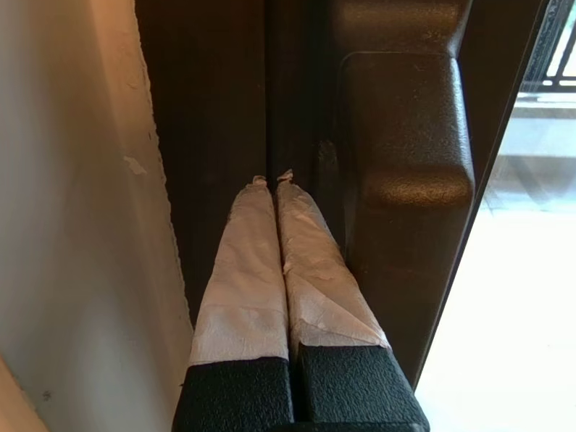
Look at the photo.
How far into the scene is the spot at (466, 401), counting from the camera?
1.26 metres
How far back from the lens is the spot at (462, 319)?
1.45 metres
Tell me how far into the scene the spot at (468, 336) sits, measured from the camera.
1.41 metres
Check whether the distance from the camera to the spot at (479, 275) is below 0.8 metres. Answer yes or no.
No
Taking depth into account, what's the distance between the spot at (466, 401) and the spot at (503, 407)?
0.09 metres
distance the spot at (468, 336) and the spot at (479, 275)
0.25 metres
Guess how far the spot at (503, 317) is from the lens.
1.46 metres
